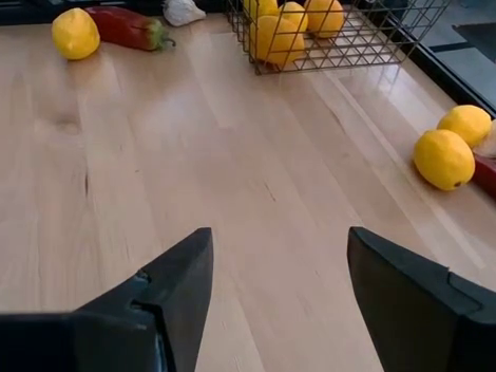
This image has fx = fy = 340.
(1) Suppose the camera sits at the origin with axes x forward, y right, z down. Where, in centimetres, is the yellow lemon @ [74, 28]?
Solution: (39.5, -19.8, -18.7)
